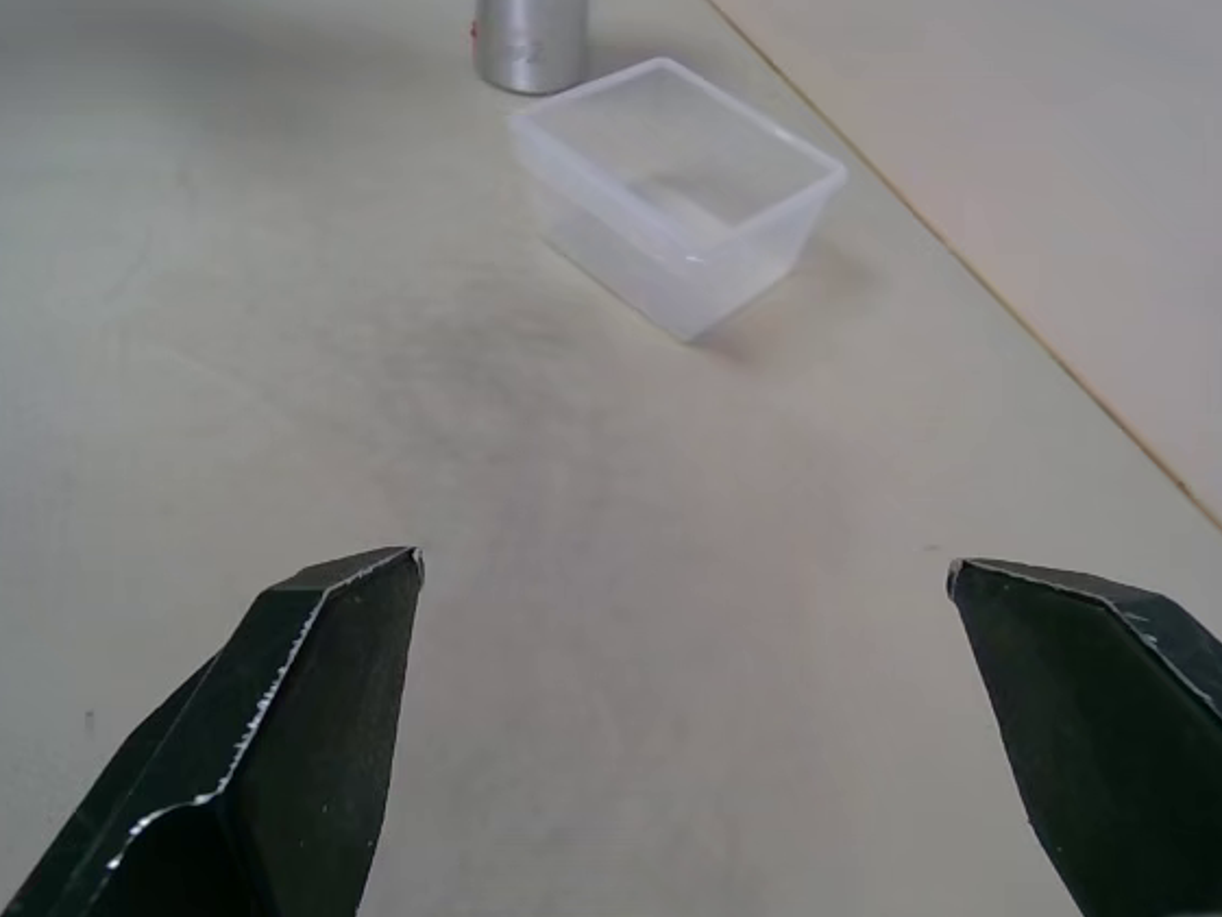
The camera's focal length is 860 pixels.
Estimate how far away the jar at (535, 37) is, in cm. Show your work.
Physical size ≈ 5.0 cm
Opposite edges: (471, 37), (587, 37)
Size in the image = 587 - 471 = 116 px
Depth = focal length * physical size / size in the image = 860 * 5.0 / 116 = 37.1 cm
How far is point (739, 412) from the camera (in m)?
0.28
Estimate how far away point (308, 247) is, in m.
0.30
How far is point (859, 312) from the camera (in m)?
0.32
